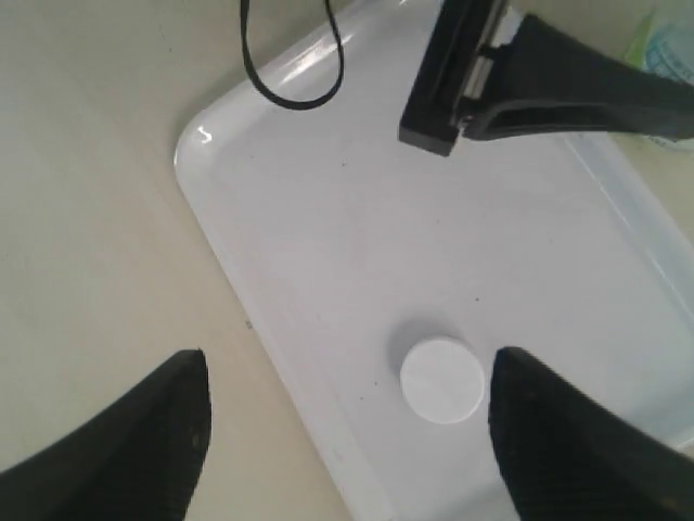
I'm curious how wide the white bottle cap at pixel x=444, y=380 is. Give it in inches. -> I'd put it at 1.7 inches.
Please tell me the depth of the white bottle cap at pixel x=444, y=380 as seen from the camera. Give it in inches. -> About 10.6 inches from the camera.
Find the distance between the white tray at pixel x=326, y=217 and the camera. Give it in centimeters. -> Depth: 30.1 centimeters.
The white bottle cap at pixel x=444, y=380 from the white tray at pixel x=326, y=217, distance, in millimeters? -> Straight line: 107 millimeters.
